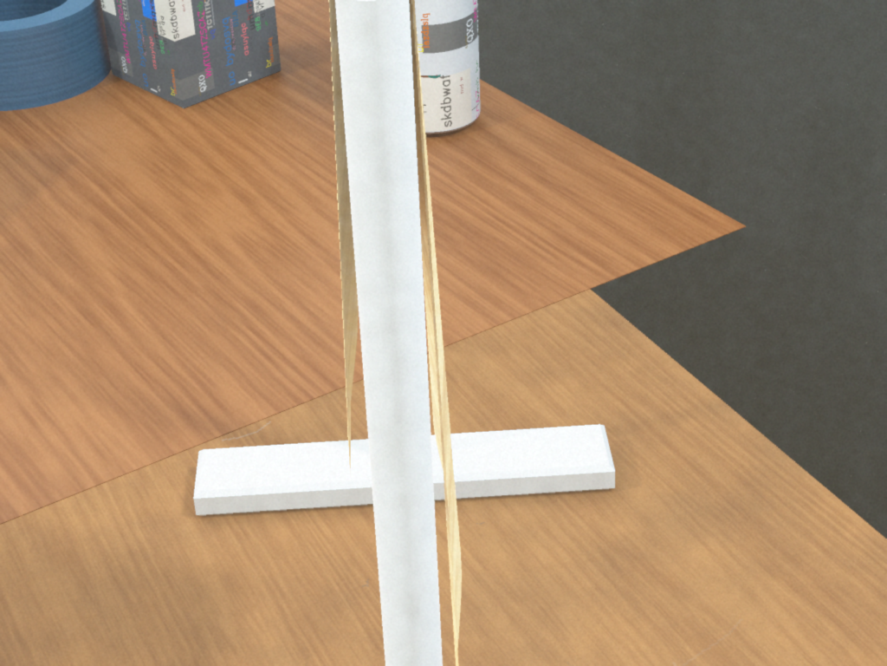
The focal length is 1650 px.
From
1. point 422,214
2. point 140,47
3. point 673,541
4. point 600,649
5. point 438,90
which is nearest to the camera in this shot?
point 422,214

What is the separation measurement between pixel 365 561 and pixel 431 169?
31.5cm

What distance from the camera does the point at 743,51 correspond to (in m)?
1.19

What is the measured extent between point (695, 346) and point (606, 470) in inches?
30.00

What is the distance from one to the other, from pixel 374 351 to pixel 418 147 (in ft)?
0.64

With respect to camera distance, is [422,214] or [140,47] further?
[140,47]

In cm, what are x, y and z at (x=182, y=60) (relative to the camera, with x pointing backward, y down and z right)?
(-92.8, -15.4, -14.7)

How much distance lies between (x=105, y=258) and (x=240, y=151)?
12.6 centimetres

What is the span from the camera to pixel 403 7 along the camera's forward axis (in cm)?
17.1

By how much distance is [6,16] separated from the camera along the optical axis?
1.01 m

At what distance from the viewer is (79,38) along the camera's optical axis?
0.95 m

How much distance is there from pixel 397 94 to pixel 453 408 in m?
0.51

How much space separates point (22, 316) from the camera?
2.480 feet

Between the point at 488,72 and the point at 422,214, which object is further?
the point at 488,72

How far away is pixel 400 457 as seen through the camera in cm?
19.9

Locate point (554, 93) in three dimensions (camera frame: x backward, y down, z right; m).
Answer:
(-1.471, -0.214, 0.100)

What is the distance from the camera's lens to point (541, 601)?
58.0 cm

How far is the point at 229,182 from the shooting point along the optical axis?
2.830 ft

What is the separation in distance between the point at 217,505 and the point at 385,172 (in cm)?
45.9

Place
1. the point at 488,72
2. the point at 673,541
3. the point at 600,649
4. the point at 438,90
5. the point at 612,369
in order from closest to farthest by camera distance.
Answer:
the point at 600,649
the point at 673,541
the point at 612,369
the point at 438,90
the point at 488,72

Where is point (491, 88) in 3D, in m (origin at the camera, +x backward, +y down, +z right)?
(-0.951, -0.141, 0.028)

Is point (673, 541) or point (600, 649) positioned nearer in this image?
point (600, 649)

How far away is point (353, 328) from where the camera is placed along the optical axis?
1.125 ft
